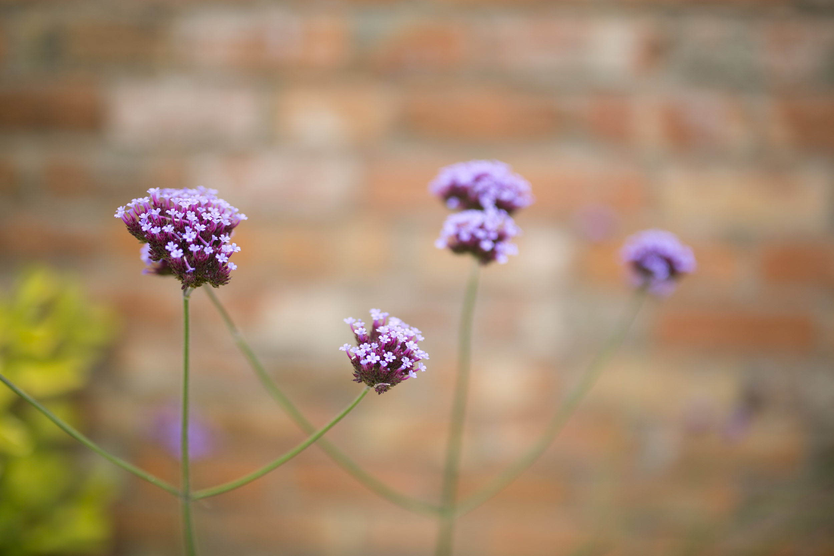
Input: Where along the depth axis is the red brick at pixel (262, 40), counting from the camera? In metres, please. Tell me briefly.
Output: Somewhere near 0.876 meters.
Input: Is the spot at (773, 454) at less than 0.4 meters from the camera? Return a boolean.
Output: False
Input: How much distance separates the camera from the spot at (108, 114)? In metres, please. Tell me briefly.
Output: Estimated at 0.894 meters.
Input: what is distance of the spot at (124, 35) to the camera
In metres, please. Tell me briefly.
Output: It's 0.878 meters away.
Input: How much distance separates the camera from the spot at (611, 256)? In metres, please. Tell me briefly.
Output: Its depth is about 0.906 meters.
